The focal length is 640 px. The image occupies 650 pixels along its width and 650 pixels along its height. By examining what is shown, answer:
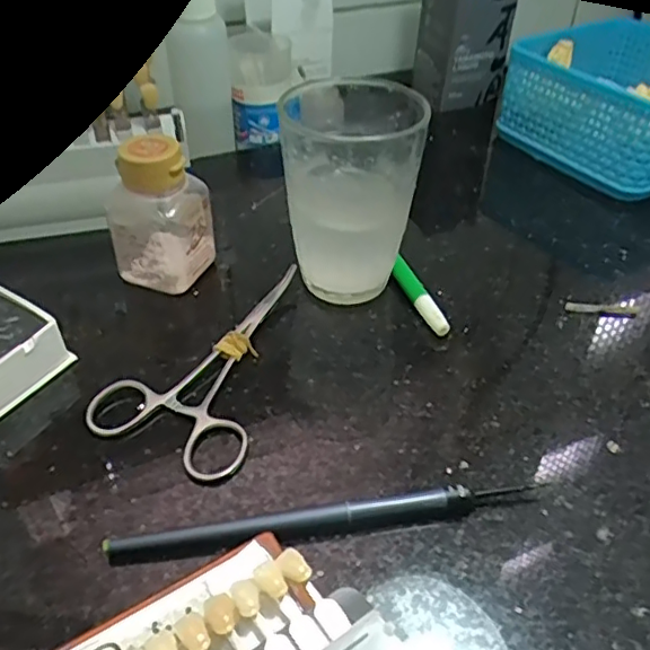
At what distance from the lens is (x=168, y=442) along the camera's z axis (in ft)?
0.844

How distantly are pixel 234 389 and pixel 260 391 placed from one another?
11 mm

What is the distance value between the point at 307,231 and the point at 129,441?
0.403 feet

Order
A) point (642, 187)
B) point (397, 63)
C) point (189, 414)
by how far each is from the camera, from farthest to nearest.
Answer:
point (397, 63) → point (642, 187) → point (189, 414)

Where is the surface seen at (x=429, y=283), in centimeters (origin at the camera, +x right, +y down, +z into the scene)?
(5.5, -2.2, 33.9)

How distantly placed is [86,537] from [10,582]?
0.026m

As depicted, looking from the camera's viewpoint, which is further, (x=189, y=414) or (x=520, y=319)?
(x=520, y=319)

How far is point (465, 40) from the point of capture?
473 millimetres

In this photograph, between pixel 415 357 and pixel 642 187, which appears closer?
pixel 415 357

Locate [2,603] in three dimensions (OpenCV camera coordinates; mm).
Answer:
(-104, 90, 208)

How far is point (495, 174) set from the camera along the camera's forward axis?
0.444 meters

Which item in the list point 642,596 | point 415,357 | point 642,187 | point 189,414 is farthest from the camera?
point 642,187

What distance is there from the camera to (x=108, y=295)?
329mm

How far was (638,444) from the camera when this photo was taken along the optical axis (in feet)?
0.861

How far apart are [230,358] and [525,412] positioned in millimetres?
130

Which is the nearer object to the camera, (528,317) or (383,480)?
(383,480)

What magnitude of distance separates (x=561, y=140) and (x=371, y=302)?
19.5cm

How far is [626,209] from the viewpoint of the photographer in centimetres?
40.0

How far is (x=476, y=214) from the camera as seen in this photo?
15.44 inches

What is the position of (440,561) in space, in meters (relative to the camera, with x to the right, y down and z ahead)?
(0.040, 0.082, 0.222)

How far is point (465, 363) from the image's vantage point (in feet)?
0.972

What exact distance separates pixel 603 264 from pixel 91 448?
11.03 inches

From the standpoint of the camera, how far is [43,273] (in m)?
0.339
